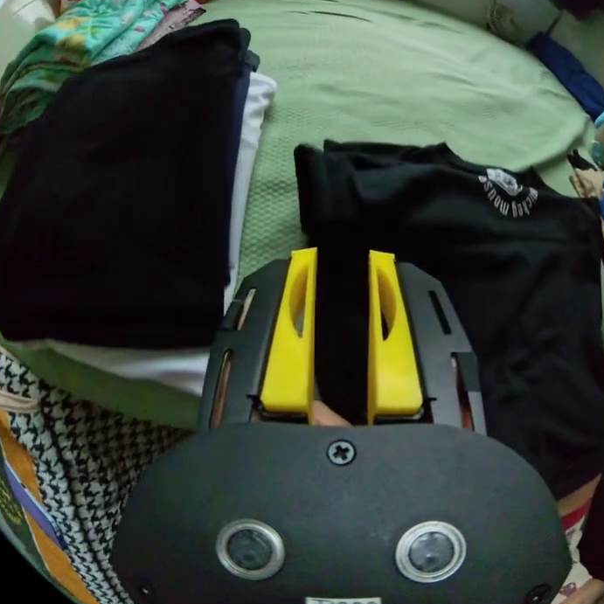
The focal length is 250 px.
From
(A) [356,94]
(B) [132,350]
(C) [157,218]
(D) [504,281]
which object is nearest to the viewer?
(C) [157,218]

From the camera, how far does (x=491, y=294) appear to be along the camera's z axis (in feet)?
0.77

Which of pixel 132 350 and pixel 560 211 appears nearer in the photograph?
pixel 132 350

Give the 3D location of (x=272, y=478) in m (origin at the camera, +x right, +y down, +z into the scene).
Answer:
(-0.008, 0.041, 0.050)

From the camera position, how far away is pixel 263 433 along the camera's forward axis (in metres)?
0.06

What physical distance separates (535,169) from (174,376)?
617 mm

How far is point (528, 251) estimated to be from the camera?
239 mm

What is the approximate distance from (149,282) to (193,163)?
0.360ft

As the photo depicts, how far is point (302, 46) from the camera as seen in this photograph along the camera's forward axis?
0.32 metres

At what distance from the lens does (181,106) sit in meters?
0.17

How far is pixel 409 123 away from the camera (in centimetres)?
28.1

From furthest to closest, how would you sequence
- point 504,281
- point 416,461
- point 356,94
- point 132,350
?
point 356,94 → point 504,281 → point 132,350 → point 416,461

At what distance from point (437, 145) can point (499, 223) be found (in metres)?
0.14

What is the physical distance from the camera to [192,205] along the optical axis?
0.19m

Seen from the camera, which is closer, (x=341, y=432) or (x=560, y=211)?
(x=341, y=432)

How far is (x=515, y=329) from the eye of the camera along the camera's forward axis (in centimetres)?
23.0

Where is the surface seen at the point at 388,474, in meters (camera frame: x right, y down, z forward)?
(0.018, 0.040, 0.047)

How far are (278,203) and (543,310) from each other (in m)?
0.38

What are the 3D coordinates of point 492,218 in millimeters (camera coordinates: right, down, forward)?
(246, -104, 242)

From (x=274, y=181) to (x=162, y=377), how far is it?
233 mm

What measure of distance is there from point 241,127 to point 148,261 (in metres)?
0.17

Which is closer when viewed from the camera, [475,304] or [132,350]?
[132,350]

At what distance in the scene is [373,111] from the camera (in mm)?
279
